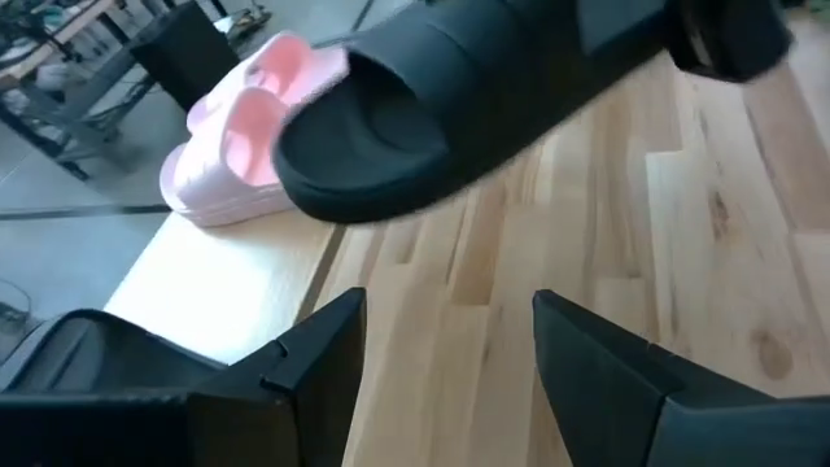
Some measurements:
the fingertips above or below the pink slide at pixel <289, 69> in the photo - below
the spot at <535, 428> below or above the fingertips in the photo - below
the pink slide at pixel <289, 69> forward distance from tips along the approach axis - 31.0 cm
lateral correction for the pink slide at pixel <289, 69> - 12.7 cm to the left
